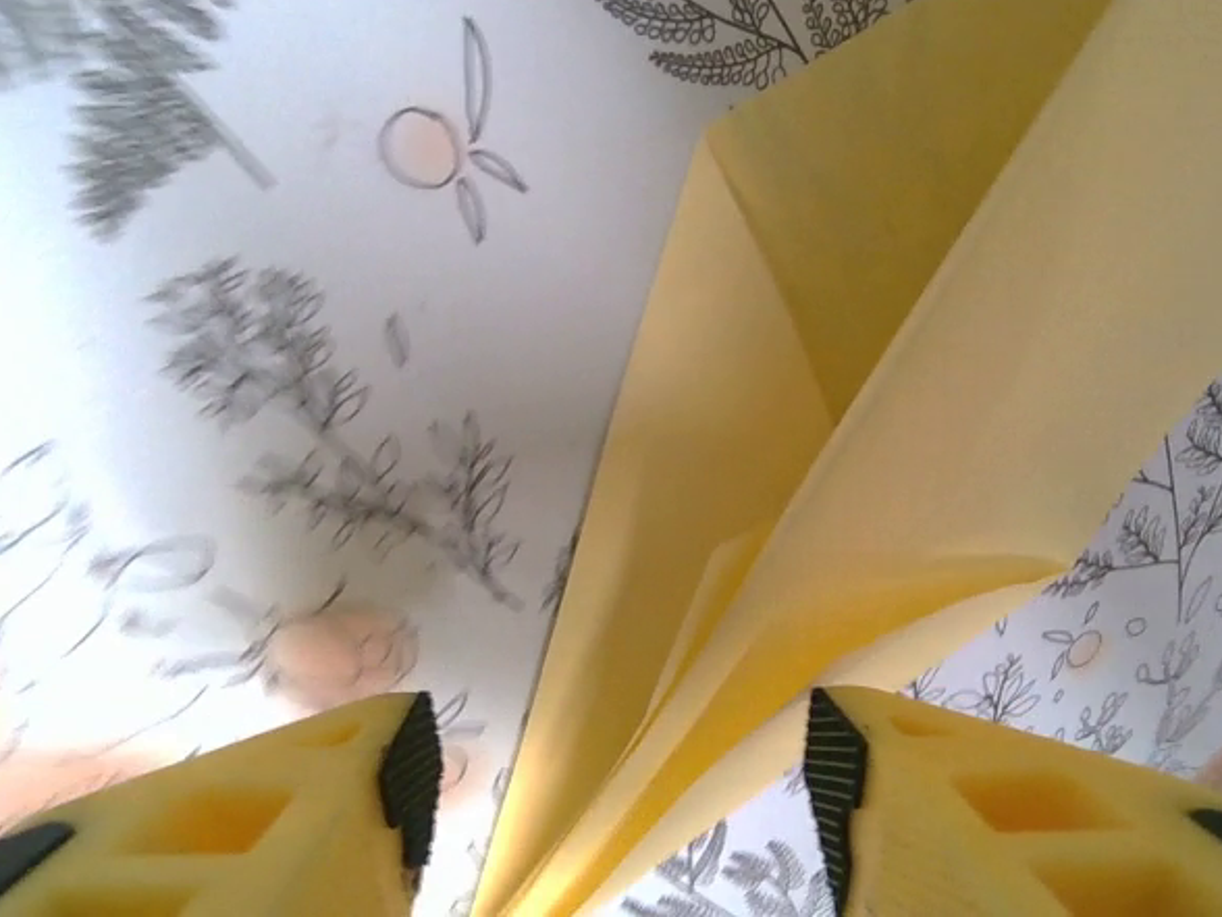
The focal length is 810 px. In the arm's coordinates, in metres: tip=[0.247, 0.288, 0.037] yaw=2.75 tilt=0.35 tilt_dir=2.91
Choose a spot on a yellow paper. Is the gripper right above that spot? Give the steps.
Yellow paper: pixel (1017, 179)
Going straight down, the gripper lands at: (562, 607)
Error right in the image: about 0.067 m
Error up in the image: about 0.056 m
Image right, in the arm's axes = (cos(yaw), sin(yaw)) = (cos(2.75), sin(2.75)) = (-0.924, 0.382)
Image up, in the arm's axes = (-sin(yaw), cos(yaw)) = (-0.382, -0.924)
Move = error right * image right + error up * image up = 0.067 * (-0.924, 0.382) + 0.056 * (-0.382, -0.924) = (-0.083, -0.026) m
Target = tip + move = (0.247, 0.288) + (-0.083, -0.026) = (0.164, 0.262) m
Length of the move = sqrt((-0.083)^2 + (-0.026)^2) = 0.087 m
Lined up (within 0.02 m)? 0.087 >= 0.02, so no
